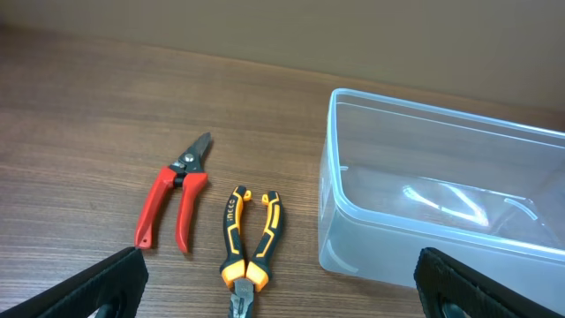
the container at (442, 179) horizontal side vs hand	right
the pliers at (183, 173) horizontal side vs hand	left
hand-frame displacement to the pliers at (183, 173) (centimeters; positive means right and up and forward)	[-10.6, -7.5, 19.7]
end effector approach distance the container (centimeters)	25.9
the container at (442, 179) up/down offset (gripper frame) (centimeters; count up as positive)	-11.8
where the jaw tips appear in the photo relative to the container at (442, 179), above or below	below
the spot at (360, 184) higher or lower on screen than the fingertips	higher
